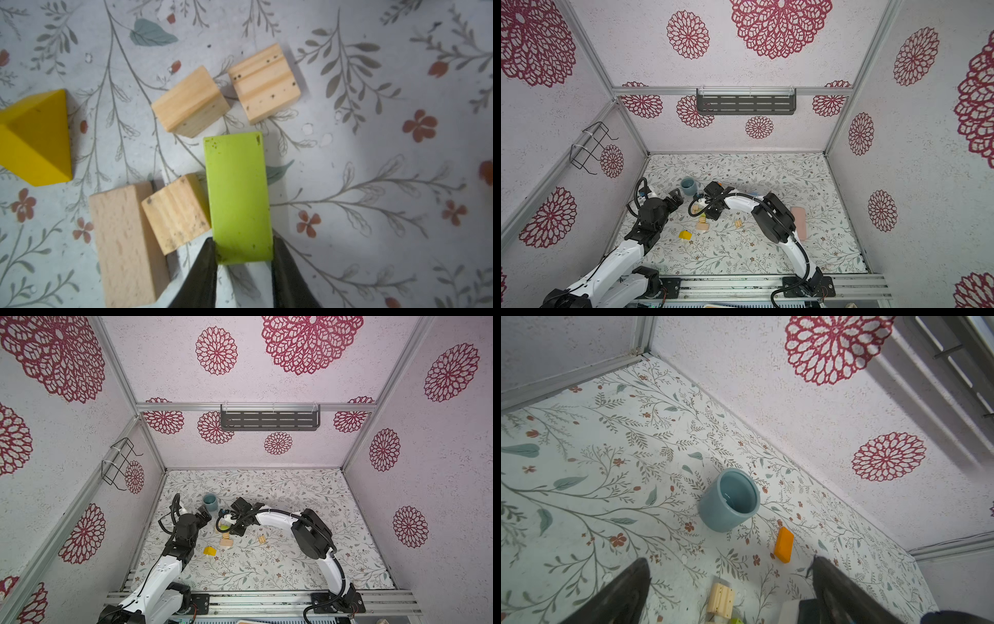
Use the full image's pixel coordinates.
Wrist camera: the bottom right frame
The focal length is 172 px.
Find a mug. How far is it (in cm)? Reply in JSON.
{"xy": [711, 514], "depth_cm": 25.1}
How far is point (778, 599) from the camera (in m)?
0.278
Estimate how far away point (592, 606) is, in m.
0.063
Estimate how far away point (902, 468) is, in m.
0.520
